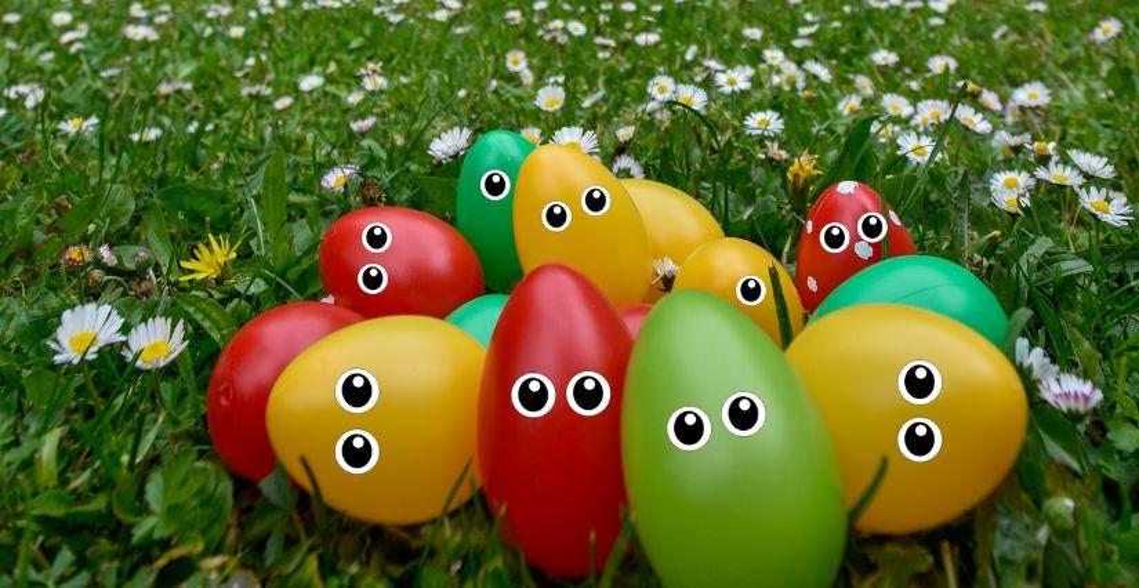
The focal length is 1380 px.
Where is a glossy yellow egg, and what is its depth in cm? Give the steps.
Pixel: (911, 410)
Endpoints: (834, 314), (983, 498)
Apparent size = √((983 − 834)² + (498 − 314)²) = 237 px
Physical size ≈ 5.1 cm
Depth = focal length × physical size ÷ apparent size = 1380 × 5.1 ÷ 237 = 29.7 cm
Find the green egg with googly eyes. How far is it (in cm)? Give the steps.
Pixel: (492, 203)
Endpoints: (492, 131), (492, 289)
Apparent size = 289 − 131 = 158 px
Physical size ≈ 4.4 cm
Depth = focal length × physical size ÷ apparent size = 1380 × 4.4 ÷ 158 = 38.4 cm
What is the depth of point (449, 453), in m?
0.310
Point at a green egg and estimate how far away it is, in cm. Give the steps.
Pixel: (924, 293)
Endpoints: (840, 285), (1003, 308)
Apparent size = √((1003 − 840)² + (308 − 285)²) = 165 px
Physical size ≈ 4.0 cm
Depth = focal length × physical size ÷ apparent size = 1380 × 4.0 ÷ 165 = 33.5 cm
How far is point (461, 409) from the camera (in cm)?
31.1
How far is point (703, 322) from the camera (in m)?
0.291
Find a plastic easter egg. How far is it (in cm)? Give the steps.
Pixel: (555, 423)
Endpoints: (552, 265), (558, 574)
Apparent size = √((558 − 552)² + (574 − 265)²) = 309 px
Physical size ≈ 6.7 cm
Depth = focal length × physical size ÷ apparent size = 1380 × 6.7 ÷ 309 = 29.9 cm
